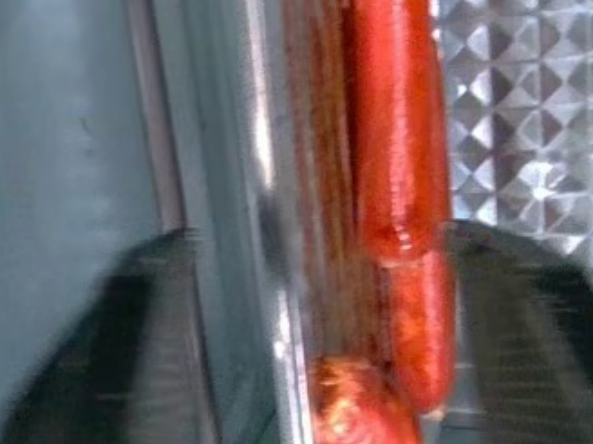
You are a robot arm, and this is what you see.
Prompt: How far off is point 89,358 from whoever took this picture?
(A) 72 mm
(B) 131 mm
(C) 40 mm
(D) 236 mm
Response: (A)

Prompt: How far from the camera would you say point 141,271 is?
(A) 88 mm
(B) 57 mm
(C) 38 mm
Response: (A)

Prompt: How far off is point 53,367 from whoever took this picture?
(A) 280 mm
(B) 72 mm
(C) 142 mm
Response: (B)

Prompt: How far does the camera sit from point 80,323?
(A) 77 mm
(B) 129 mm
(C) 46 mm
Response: (A)

